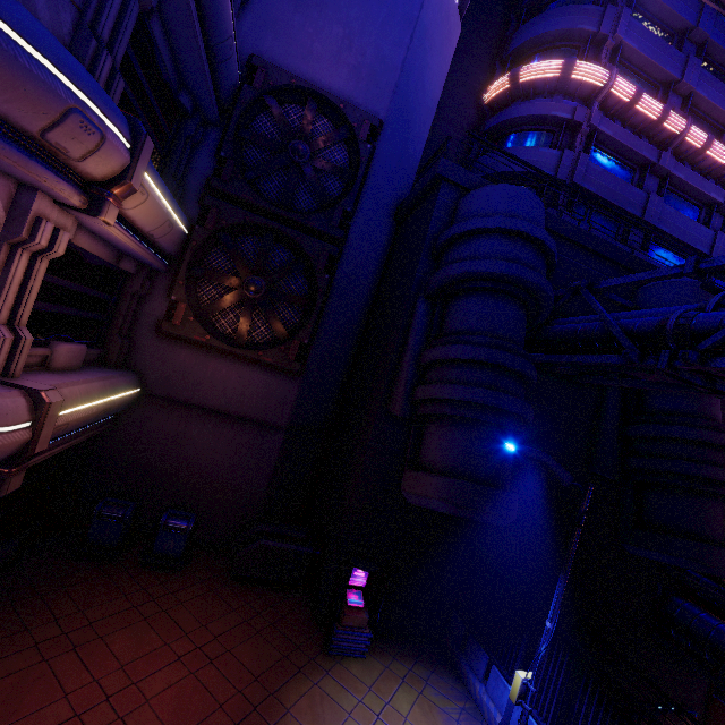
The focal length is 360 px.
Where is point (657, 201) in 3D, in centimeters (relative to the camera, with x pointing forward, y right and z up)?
(1845, 1502, 822)

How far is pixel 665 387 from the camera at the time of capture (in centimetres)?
891

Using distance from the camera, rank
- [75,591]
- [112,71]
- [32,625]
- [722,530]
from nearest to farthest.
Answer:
[112,71] < [32,625] < [75,591] < [722,530]

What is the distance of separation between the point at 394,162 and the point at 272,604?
14.8 meters

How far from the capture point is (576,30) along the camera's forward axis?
18.0m

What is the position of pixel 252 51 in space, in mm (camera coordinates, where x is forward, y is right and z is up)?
(11117, -3387, 9536)

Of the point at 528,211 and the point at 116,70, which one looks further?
the point at 528,211

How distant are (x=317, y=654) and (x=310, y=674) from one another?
0.61 meters

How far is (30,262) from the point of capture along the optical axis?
19.3 feet

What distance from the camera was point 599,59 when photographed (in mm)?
17812

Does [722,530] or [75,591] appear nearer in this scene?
[75,591]

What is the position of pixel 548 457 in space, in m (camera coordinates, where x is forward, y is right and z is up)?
(6.31, 3.25, -1.65)

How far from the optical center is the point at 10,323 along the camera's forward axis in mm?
5855

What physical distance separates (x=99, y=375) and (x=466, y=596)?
11.1 m

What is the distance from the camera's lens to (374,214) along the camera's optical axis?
13156mm

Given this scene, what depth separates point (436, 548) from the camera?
1037 cm

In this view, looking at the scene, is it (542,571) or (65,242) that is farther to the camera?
(542,571)

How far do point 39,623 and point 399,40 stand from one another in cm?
1841

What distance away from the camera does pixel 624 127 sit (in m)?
18.4

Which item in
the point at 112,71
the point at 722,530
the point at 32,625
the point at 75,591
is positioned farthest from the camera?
the point at 722,530

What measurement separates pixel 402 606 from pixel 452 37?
824 inches

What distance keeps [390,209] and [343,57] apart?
4.89 m

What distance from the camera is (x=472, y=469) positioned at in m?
7.74
